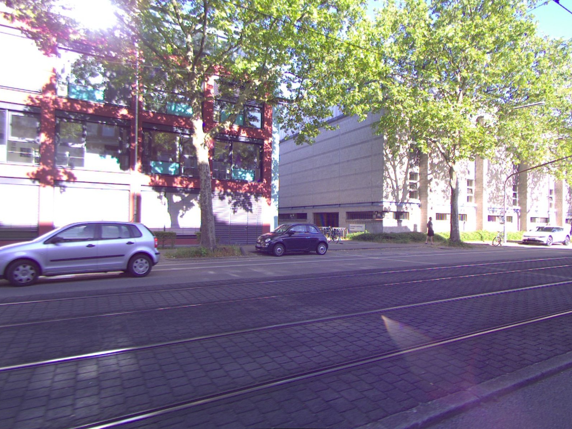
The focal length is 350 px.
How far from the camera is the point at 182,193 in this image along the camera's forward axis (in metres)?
19.7

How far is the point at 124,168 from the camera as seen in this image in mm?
21967

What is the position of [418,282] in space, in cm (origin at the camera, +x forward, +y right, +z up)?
(779, 296, -145)

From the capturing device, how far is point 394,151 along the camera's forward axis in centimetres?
2352

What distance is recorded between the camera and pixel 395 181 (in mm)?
27510

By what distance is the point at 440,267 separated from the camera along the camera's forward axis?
1010 centimetres

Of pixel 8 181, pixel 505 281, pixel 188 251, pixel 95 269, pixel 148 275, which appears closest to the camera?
pixel 505 281

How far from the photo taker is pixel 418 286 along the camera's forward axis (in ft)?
23.9

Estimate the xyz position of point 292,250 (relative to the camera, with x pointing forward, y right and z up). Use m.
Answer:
(17.48, 0.32, -1.72)

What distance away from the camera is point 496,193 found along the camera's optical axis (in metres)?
34.2

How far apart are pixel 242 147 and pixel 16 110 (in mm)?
12612

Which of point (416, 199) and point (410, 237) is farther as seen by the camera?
point (416, 199)

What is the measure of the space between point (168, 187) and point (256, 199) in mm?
5210

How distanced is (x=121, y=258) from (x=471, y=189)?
3194cm

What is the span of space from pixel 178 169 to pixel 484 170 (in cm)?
2847

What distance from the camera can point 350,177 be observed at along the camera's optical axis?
29.9 metres

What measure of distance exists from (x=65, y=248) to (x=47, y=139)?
35.3 feet

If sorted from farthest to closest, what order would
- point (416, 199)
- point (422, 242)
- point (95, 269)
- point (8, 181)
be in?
point (416, 199)
point (422, 242)
point (8, 181)
point (95, 269)

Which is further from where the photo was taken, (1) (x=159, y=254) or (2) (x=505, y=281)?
(1) (x=159, y=254)

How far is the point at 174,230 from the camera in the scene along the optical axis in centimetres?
1938

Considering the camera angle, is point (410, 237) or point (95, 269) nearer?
point (95, 269)

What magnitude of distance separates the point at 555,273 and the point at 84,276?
40.5 ft

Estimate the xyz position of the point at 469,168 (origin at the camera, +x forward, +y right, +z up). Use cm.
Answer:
(3228, 1703, 412)
